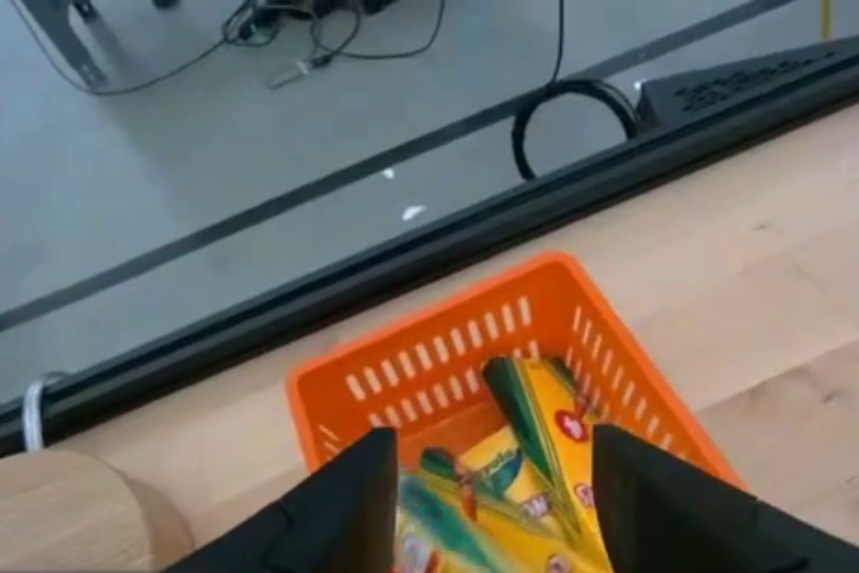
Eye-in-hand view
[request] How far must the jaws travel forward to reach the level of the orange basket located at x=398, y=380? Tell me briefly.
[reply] 11.6 centimetres.
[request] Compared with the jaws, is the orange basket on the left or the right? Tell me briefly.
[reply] Left!
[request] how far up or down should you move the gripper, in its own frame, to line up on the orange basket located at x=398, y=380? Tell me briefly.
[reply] Move 3.8 centimetres down.
